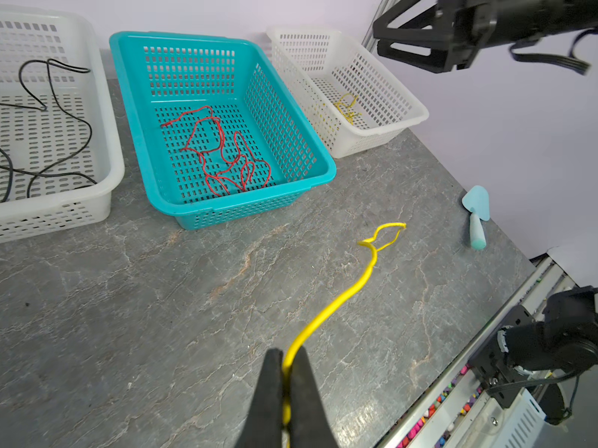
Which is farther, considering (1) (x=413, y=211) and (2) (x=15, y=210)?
(1) (x=413, y=211)

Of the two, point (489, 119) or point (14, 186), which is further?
point (489, 119)

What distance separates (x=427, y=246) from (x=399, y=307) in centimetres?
15.7

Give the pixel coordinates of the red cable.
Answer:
(222,140)

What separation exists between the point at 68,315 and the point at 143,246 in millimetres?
106

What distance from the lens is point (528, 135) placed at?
0.61 meters

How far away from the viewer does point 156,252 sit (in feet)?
1.11

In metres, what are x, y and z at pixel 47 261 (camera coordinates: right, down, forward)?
(-0.311, 0.043, 0.289)

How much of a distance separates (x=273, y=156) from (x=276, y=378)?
44.9 centimetres

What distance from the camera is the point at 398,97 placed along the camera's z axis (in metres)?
0.62

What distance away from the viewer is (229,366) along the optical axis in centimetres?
30.5

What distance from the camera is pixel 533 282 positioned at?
1.909 ft

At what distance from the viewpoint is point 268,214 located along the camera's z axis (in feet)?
1.42

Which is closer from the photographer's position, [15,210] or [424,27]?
[15,210]

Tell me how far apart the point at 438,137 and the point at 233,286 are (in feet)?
2.32

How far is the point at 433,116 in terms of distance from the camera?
2.453 ft

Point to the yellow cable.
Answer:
(338, 302)

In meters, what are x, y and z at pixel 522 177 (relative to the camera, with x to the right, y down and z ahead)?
(0.523, -0.104, 0.636)

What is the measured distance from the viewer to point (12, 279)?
26.9 cm
